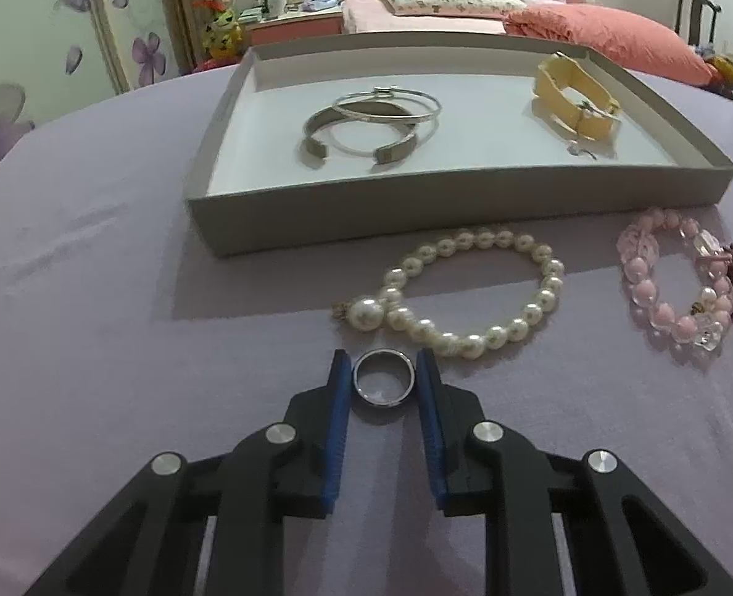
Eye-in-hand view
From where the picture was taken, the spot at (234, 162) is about 19.8cm away.
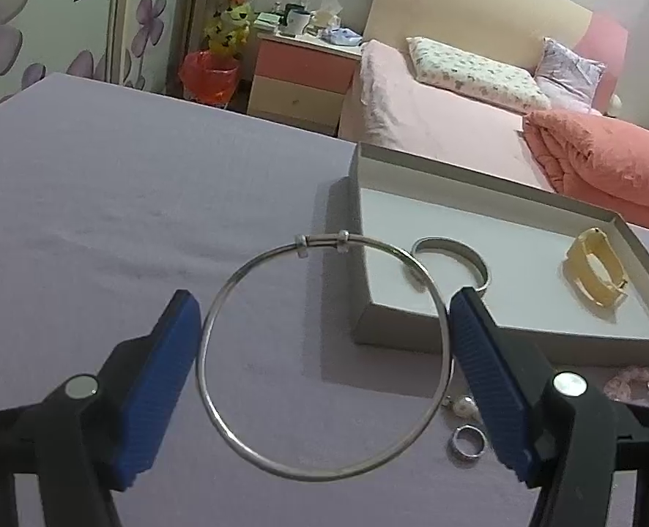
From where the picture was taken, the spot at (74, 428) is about 6.7cm away.
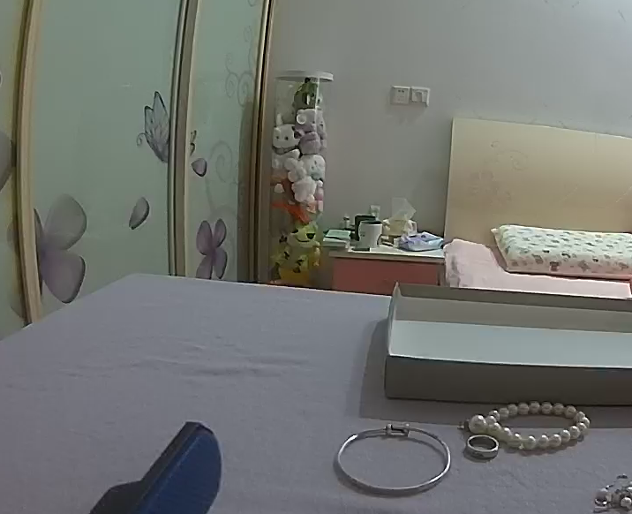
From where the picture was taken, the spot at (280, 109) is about 233.3cm away.
